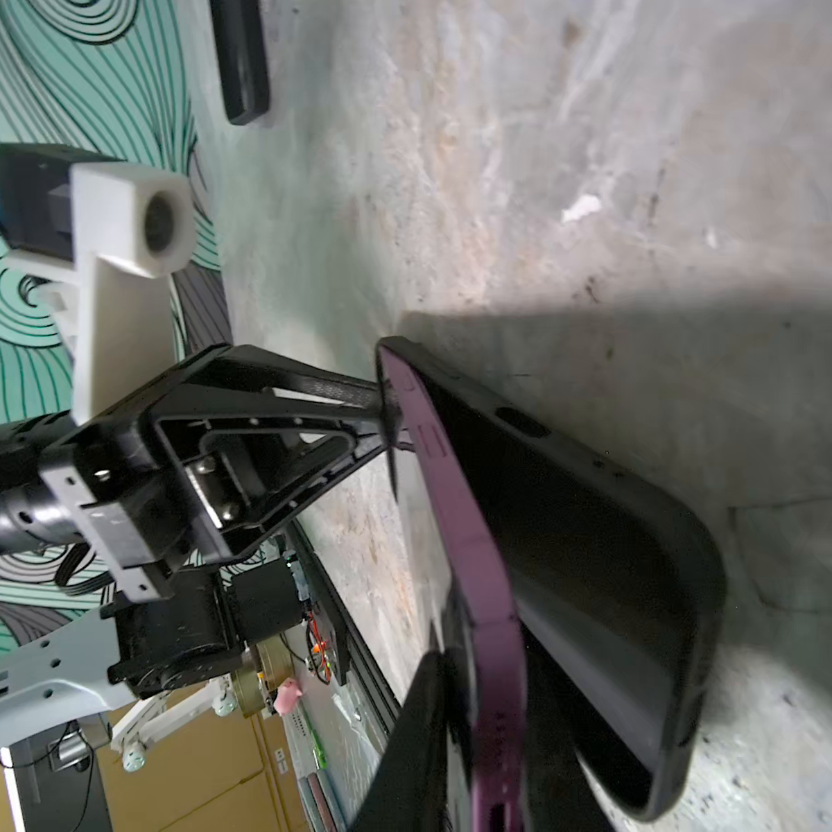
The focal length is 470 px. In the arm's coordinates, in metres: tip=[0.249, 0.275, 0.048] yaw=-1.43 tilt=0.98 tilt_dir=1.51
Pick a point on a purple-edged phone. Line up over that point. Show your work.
Purple-edged phone: at (492, 755)
Spot straight below the gripper: (619, 589)
Offset right in the picture ≈ 0.022 m (measured in the arm's xy plane; from this camera angle, the point appears left of the landing spot)
Offset up in the picture ≈ 0.011 m (measured in the arm's xy plane; from this camera angle, the point appears below the landing spot)
Picture right, in the arm's axes = (cos(yaw), sin(yaw)) = (cos(-1.43), sin(-1.43)) = (0.140, -0.990)
Picture up, in the arm's axes = (-sin(yaw), cos(yaw)) = (0.990, 0.140)
Move = offset right × picture right + offset up × picture up = 0.022 × (0.140, -0.990) + 0.011 × (0.990, 0.140) = (0.014, -0.020) m
Target = tip + move = (0.249, 0.275) + (0.014, -0.020) = (0.263, 0.255) m
Distance to move = √(0.014² + (-0.020)²) = 0.024 m
Lined up already (within 0.02 m)? 0.024 ≥ 0.02, so no
